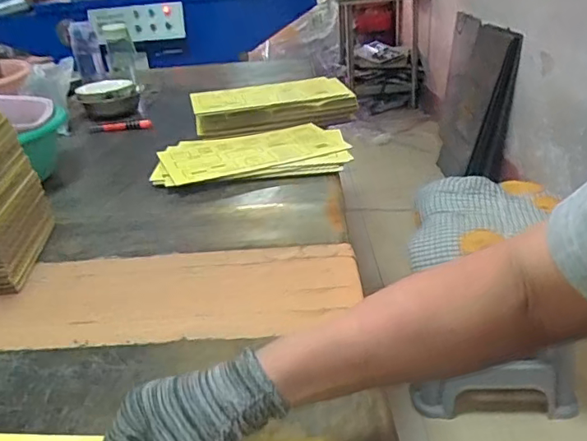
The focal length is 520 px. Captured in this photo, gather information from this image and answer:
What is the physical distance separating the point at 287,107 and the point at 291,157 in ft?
0.57

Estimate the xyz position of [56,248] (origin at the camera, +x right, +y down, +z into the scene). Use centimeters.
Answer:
(-29.7, 3.5, 65.7)

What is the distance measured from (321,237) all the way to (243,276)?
13.1 cm

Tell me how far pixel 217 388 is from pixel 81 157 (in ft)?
2.48

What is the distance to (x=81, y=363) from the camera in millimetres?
487

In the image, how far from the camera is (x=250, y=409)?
322mm

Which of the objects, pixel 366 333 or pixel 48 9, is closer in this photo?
pixel 366 333

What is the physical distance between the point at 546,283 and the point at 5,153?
0.58m

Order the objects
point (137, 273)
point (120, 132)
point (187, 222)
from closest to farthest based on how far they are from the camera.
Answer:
point (137, 273) → point (187, 222) → point (120, 132)

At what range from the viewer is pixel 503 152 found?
1.81 metres

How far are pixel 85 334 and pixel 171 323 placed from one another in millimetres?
85

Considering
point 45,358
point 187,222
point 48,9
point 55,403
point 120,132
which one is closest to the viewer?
point 55,403

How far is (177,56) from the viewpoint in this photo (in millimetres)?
1988

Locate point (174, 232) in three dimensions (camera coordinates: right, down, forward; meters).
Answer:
(-0.158, 0.016, 0.695)

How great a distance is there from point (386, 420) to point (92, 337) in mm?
295

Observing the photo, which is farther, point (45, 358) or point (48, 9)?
point (48, 9)

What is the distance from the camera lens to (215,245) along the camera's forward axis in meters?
0.67

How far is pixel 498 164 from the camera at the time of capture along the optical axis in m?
1.84

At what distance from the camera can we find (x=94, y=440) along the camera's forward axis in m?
0.38

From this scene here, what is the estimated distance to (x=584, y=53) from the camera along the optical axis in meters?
1.38

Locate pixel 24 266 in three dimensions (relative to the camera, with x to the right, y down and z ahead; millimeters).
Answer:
(-313, 54, 610)

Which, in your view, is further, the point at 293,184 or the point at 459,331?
the point at 293,184

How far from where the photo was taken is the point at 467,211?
1124 millimetres
